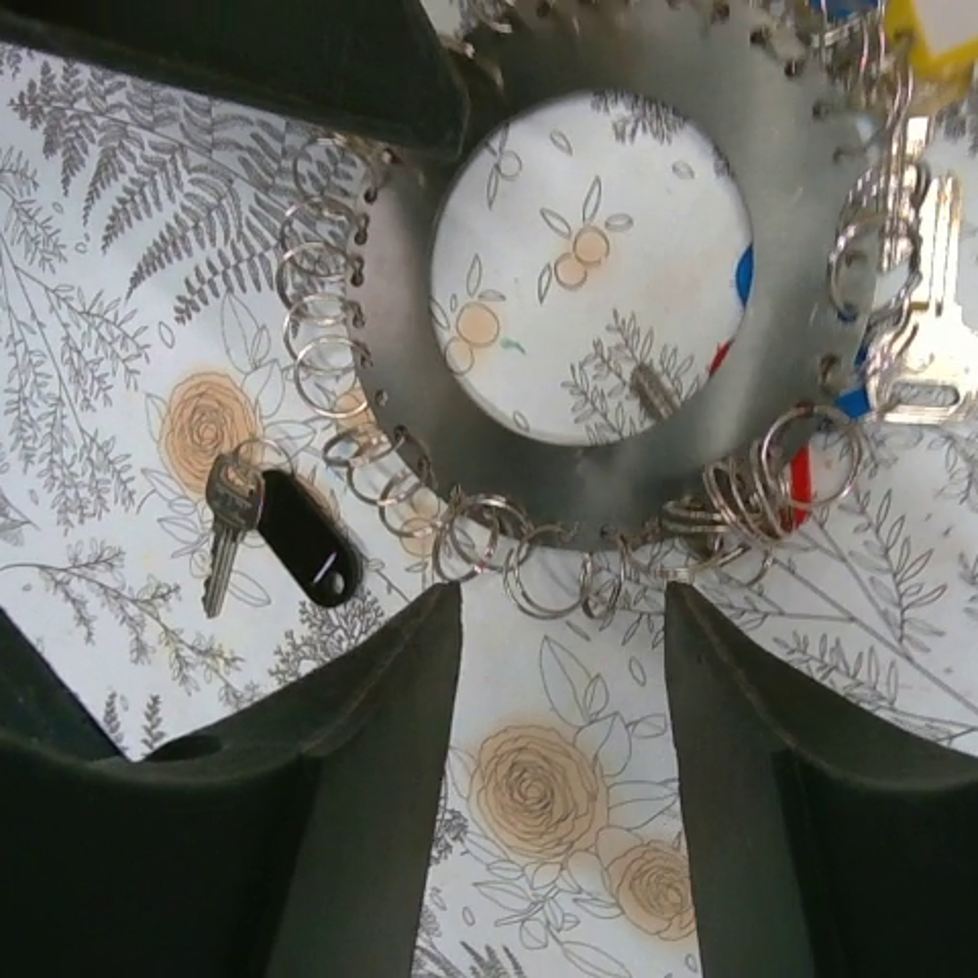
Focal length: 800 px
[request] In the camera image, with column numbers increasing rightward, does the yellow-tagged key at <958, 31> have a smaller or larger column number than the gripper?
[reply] Larger
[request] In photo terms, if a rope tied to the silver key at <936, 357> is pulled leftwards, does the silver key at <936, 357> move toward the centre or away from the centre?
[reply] Toward the centre
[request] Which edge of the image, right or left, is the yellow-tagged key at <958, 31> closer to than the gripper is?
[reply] Right
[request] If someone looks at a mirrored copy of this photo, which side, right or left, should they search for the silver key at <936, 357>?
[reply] Left
